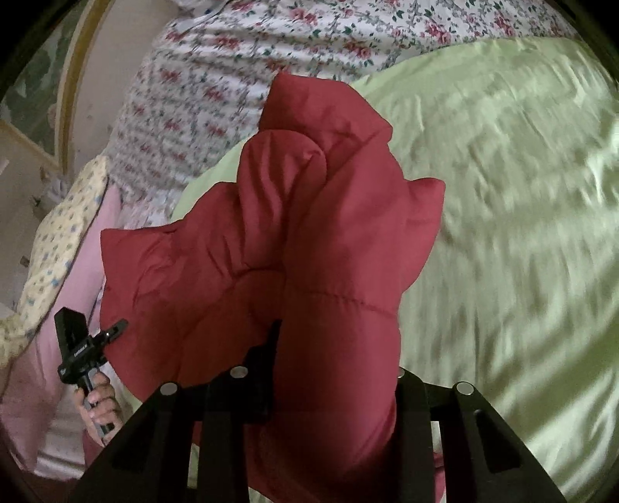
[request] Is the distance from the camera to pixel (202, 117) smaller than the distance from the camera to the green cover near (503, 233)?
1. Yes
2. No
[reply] 2.
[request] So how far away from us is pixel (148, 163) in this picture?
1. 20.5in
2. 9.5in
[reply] 1.
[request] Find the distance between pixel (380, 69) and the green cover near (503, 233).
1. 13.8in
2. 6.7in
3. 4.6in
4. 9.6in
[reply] 1.
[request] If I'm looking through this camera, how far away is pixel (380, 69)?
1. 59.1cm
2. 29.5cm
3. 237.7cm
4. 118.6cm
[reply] 2.
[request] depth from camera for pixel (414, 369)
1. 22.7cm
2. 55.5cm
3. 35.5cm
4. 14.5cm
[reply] 4.
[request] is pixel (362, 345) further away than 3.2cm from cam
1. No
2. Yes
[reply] 2.
